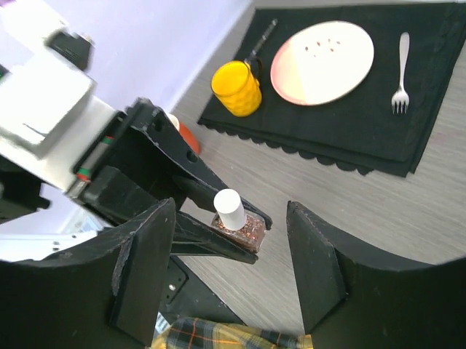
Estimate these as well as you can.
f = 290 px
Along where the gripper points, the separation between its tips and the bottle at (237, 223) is 9 millimeters.
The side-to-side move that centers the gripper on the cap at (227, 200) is 1 millimeter to the left.
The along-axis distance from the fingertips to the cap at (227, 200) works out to 14 millimeters.
